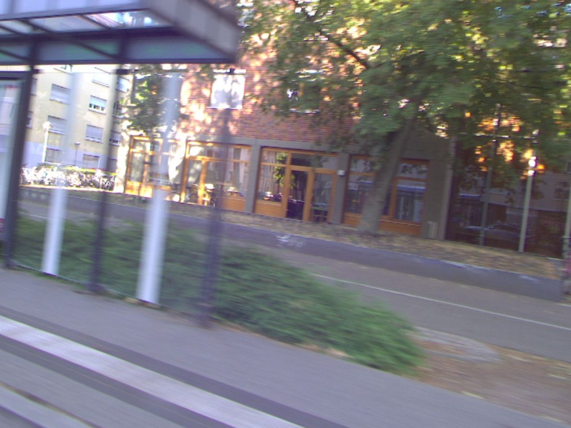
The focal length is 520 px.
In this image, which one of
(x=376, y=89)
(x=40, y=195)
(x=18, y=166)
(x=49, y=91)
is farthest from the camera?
(x=49, y=91)

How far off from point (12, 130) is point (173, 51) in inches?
90.2

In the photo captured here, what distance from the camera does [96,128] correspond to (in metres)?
49.2

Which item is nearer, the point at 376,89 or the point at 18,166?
the point at 18,166

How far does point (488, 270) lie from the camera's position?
36.6 ft

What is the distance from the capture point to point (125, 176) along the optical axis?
26202 mm

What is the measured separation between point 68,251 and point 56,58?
7.05 ft

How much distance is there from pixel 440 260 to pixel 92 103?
44080 mm

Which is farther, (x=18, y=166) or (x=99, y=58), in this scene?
(x=18, y=166)

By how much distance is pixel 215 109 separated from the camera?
79.5ft

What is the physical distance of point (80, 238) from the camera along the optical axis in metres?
6.23

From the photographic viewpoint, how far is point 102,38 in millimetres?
5014

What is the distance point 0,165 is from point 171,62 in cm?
250

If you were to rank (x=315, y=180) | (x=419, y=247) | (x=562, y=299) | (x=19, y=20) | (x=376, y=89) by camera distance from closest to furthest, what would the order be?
(x=19, y=20) → (x=562, y=299) → (x=376, y=89) → (x=419, y=247) → (x=315, y=180)

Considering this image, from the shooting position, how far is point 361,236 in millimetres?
15293

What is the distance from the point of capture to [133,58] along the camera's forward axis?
16.2 feet

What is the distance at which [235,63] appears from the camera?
436 cm

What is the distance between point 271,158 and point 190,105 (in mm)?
4859

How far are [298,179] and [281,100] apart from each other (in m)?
12.5

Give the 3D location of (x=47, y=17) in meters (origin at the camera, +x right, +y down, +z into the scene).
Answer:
(-1.71, -1.37, 3.52)

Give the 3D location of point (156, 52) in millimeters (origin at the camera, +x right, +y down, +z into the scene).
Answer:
(-1224, -1487, 4815)

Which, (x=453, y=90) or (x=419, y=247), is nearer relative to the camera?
(x=453, y=90)

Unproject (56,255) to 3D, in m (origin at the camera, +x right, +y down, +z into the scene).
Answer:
(-2.40, 0.42, 5.22)
